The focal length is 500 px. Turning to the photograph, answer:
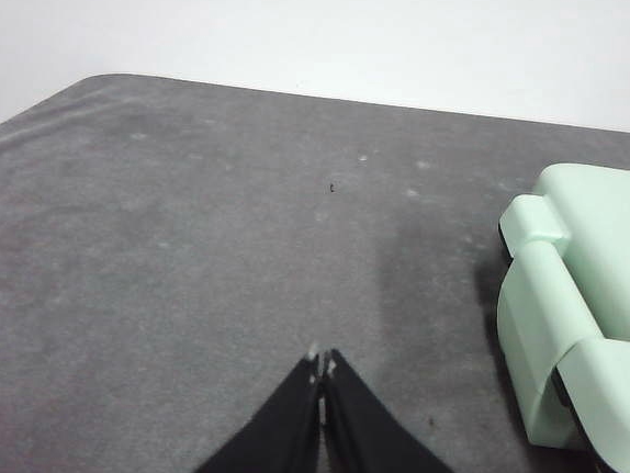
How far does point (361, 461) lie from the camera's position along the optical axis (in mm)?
74

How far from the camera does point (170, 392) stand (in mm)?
252

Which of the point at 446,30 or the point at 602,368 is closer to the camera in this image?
the point at 602,368

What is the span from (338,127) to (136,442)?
445mm

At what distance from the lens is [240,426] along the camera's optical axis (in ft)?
0.784

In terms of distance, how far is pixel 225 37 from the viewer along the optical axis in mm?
667

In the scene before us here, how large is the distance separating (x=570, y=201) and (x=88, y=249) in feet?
1.011

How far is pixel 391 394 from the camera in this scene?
0.262m

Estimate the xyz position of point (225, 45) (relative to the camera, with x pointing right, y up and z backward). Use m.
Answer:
(-0.119, 0.254, -0.672)

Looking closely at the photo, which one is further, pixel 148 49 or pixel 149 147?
pixel 148 49

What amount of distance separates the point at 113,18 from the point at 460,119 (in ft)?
1.559

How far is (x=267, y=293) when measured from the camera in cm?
32.3

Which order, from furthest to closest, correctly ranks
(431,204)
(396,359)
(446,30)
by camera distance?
1. (446,30)
2. (431,204)
3. (396,359)

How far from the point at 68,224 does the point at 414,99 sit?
1.582 ft

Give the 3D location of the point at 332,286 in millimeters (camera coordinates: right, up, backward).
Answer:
(11, -34, -335)

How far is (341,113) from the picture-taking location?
0.642 meters

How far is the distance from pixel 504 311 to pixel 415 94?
18.50 inches

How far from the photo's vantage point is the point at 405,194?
0.461 metres

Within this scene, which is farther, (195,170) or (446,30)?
(446,30)

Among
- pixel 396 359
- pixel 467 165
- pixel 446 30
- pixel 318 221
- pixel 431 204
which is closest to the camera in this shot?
pixel 396 359

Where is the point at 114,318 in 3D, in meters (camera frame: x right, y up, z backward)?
(-0.117, -0.048, -0.293)

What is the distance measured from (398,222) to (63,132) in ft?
1.150

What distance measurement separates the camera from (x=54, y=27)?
680 millimetres
